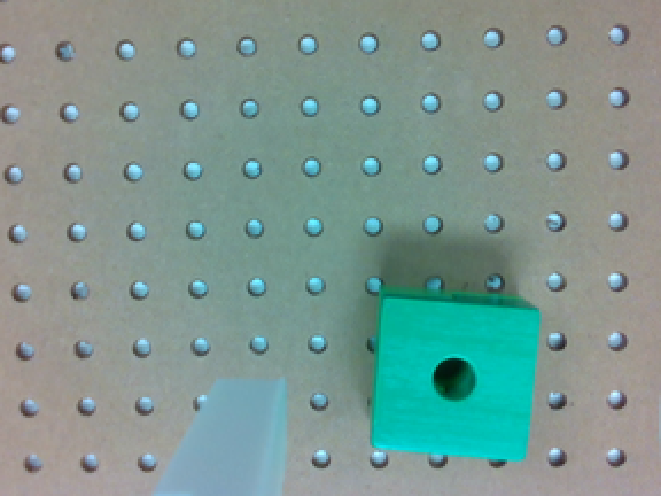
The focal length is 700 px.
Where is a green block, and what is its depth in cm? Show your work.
Position in the image: (455, 352)
Edges: (449, 454), (460, 296)
Size in pixels = sqrt((460 - 449)^2 + (454 - 296)^2) = 158 px
Real size: about 6.1 cm
Depth = focal length * real size / size in pixels = 700 * 6.1 / 158 = 27.0 cm
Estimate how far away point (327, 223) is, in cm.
29.7
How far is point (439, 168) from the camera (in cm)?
29.5
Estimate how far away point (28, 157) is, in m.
0.299
